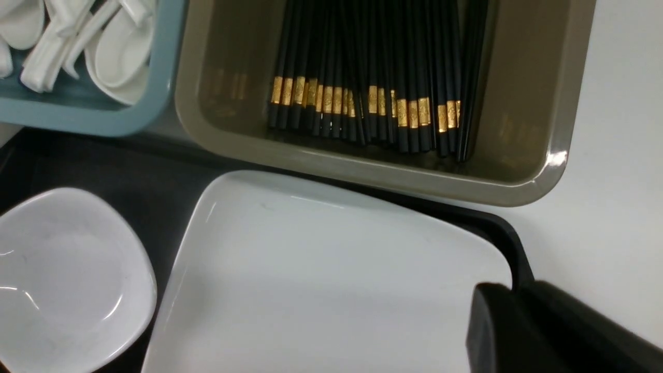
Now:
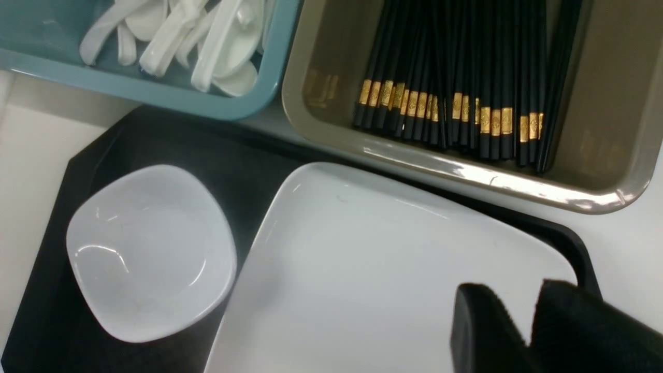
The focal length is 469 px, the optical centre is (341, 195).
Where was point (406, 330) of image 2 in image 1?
[345, 336]
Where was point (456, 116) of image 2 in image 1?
[372, 110]
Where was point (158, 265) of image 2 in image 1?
[70, 298]
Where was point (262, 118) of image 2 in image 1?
[166, 124]
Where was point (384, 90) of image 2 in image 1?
[296, 87]
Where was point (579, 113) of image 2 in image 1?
[497, 97]
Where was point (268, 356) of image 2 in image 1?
out of view
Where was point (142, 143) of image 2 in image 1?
[37, 166]
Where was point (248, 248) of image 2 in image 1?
[168, 271]
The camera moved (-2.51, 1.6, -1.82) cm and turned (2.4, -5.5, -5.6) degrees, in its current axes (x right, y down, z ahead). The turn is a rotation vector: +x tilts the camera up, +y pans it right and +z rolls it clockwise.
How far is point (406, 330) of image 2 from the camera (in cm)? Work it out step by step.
In image 1: (345, 336)
Lens distortion: small
Corrected for the turn = (345, 336) rotated by (-2.4, 5.5, 5.6) degrees = (375, 360)
Shift in x = 375 - 406 = -31 px
Pixels from centre = 375 - 341 = 34 px
Depth = (focal length * move right - pixels from centre * move ahead) / shift = (469 * (-2.51) - 34 * (-1.82)) / (-31) = (-1177.19 - (-61.88)) / (-31) = -1115.31 / (-31) = 36.0 cm
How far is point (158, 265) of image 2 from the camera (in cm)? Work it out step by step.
In image 1: (70, 298)
Lens distortion: small
Corrected for the turn = (70, 298) rotated by (-2.4, 5.5, 5.6) degrees = (116, 289)
Shift in x = 116 - 158 = -42 px
Pixels from centre = 116 - 341 = -225 px
Depth = (focal length * move right - pixels from centre * move ahead) / shift = (469 * (-2.51) - (-225) * (-1.82)) / (-42) = (-1177.19 - 409.5) / (-42) = -1586.69 / (-42) = 37.8 cm
